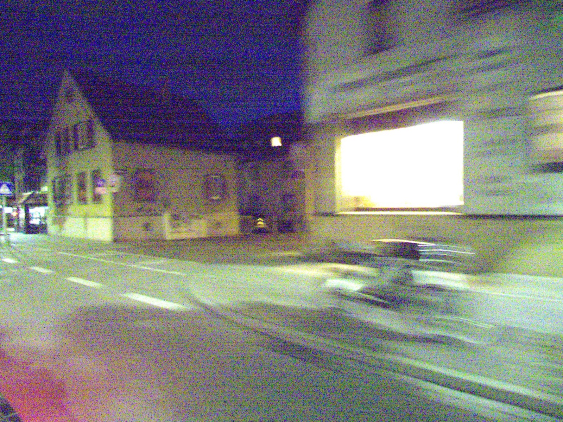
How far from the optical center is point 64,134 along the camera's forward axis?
20.1 meters

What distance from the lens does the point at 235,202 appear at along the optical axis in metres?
23.5

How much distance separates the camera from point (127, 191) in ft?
57.3

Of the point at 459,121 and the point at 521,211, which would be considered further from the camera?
the point at 459,121

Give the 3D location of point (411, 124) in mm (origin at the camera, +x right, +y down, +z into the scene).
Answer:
(2983, -1949, 8333)

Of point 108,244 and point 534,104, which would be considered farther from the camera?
point 108,244

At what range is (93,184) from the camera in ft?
58.2

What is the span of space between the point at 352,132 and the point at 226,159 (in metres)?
14.8

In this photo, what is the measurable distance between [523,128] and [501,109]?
1.68 ft

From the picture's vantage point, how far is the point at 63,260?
11.3 metres

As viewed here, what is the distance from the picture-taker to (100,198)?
57.9 ft

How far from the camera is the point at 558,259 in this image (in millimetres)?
6553

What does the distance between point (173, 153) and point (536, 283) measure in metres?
17.7

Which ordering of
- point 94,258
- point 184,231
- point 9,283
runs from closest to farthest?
point 9,283 < point 94,258 < point 184,231

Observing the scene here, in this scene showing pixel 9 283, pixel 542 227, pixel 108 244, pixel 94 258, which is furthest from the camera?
pixel 108 244

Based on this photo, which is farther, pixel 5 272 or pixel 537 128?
pixel 5 272

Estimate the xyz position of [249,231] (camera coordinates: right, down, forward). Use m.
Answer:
(-2.31, 1.44, 24.67)

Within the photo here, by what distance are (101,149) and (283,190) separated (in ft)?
55.8

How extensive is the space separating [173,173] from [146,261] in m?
9.60

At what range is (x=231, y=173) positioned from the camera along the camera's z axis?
76.1ft

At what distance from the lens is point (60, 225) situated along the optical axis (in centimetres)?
2087

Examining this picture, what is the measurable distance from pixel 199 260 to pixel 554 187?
9.05m

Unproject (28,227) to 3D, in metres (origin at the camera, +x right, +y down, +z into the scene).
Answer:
(-20.72, 1.26, 27.52)
